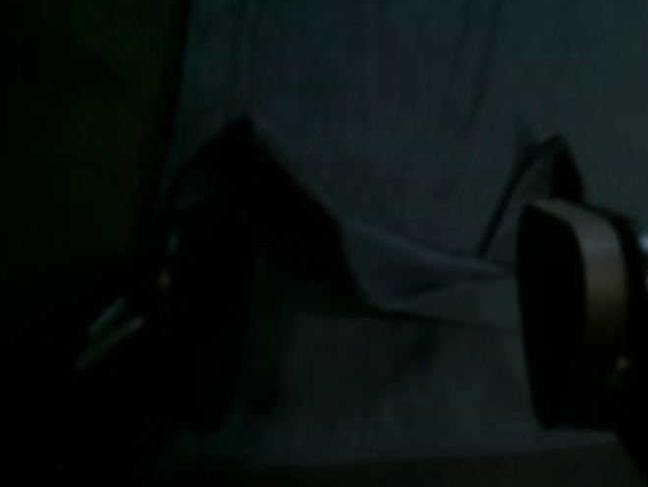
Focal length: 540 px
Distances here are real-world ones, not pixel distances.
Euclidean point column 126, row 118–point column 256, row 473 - 0.114 m
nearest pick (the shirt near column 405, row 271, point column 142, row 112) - point column 142, row 112
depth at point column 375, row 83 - 0.189 m
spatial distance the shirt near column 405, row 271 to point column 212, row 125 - 0.081 m
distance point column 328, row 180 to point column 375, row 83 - 0.039 m
